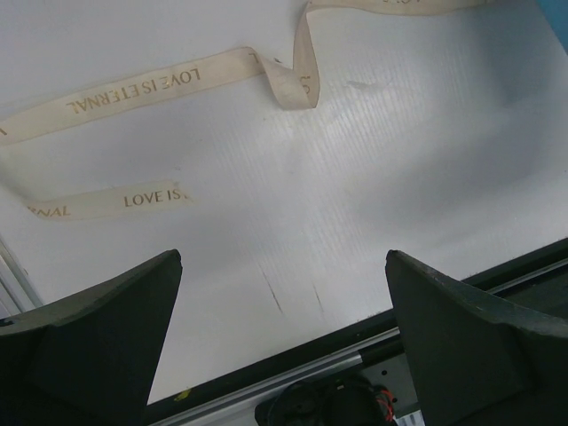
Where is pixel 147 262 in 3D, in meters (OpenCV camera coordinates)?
(-0.050, 0.013, 0.133)

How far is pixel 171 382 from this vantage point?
1.251 feet

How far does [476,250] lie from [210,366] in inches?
11.86

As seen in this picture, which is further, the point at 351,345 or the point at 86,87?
the point at 351,345

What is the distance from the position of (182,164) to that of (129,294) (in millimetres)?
233

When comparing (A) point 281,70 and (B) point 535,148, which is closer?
(A) point 281,70

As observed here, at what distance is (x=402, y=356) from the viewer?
15.31 inches

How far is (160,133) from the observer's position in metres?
0.314

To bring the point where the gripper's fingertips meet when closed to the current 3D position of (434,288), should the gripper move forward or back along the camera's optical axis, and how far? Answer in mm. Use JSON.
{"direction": "back", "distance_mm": 45}

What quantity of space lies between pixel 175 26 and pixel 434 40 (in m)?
0.225

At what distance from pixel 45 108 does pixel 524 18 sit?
0.427 m

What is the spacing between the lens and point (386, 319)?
38.3cm

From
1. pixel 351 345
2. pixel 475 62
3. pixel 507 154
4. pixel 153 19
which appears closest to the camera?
pixel 153 19

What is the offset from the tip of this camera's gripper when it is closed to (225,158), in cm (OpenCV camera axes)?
(-5.1, -7.9, 17.5)

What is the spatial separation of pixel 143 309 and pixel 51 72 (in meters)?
0.279

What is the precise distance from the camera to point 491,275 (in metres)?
0.380

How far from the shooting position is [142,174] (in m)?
0.321

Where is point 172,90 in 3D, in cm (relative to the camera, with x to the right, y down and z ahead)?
(-9.5, -11.8, 30.6)

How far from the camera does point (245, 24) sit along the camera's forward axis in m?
0.298

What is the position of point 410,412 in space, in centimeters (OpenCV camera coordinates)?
(14.3, 20.7, 40.7)

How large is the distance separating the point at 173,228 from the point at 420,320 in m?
0.265

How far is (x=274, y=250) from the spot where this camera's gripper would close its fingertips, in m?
0.201

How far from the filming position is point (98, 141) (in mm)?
311

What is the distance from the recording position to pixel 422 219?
1.173 ft

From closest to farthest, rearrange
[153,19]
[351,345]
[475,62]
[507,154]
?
[153,19], [475,62], [507,154], [351,345]

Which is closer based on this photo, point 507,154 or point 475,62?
point 475,62

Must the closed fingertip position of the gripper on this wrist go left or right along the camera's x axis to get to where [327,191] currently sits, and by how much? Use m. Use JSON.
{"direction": "right", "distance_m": 0.043}
